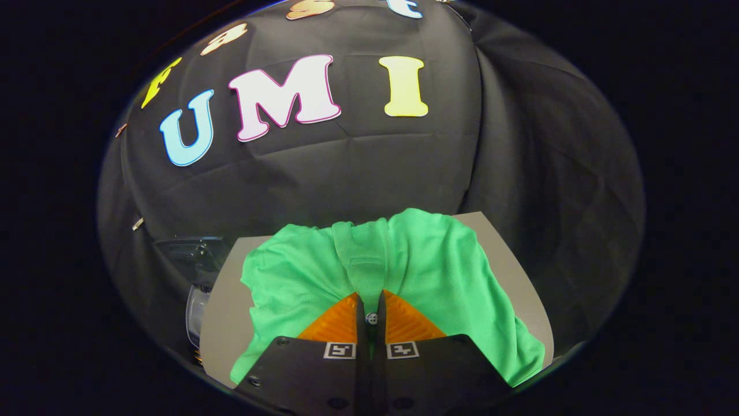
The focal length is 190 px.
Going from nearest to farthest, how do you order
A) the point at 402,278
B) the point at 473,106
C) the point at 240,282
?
the point at 402,278
the point at 240,282
the point at 473,106

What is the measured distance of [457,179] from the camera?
2.424ft

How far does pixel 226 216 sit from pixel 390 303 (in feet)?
2.678

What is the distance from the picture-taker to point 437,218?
21.3 centimetres

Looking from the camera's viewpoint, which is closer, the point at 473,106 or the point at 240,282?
the point at 240,282

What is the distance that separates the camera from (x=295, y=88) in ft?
1.382

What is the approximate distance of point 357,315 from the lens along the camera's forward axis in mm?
102

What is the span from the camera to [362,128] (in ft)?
1.855

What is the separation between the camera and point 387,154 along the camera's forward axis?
640 millimetres

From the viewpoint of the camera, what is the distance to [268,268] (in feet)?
0.548

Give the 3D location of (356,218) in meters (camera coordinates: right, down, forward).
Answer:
(-0.073, 0.009, 0.786)

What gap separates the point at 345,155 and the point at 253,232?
546 millimetres

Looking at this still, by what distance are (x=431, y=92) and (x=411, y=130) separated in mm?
191

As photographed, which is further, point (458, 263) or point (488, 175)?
point (488, 175)

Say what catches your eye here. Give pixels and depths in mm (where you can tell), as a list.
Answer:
- beige table (222, 312)
- bright green garment (438, 260): 168 mm

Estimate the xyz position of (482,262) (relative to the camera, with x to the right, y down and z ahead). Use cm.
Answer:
(10.7, 5.2, 15.9)

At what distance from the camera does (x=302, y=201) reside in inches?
26.83

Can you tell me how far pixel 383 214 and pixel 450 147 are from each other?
42.5 centimetres
